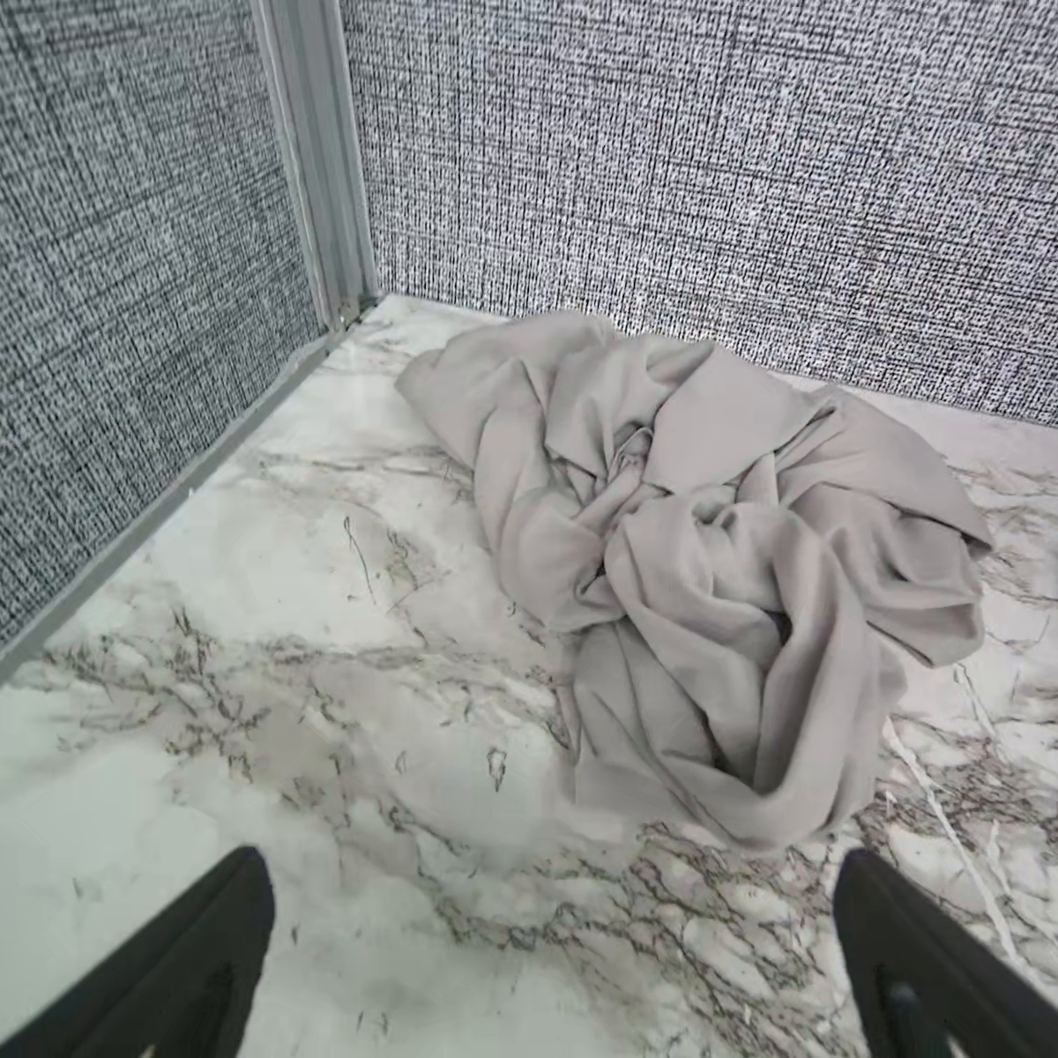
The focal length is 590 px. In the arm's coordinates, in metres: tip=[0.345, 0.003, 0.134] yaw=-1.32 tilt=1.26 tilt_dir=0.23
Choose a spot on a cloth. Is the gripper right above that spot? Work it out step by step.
Cloth: pixel (724, 519)
Where the gripper would land: (519, 1030)
Offset right in the picture ≈ 0.077 m
Offset up in the picture ≈ 0.145 m
Picture right, in the arm's axes = (cos(yaw), sin(yaw)) = (cos(-1.32), sin(-1.32)) = (0.248, -0.969)
Picture up, in the arm's axes = (-sin(yaw), cos(yaw)) = (0.969, 0.248)
Move = offset right × picture right + offset up × picture up = 0.077 × (0.248, -0.969) + 0.145 × (0.969, 0.248) = (0.160, -0.039) m
New position = tip + move = (0.345, 0.003) + (0.160, -0.039) = (0.505, -0.036) m
Distance to move = √(0.160² + (-0.039)²) = 0.165 m
Lined up (within 0.02 m)? 0.165 ≥ 0.02, so no
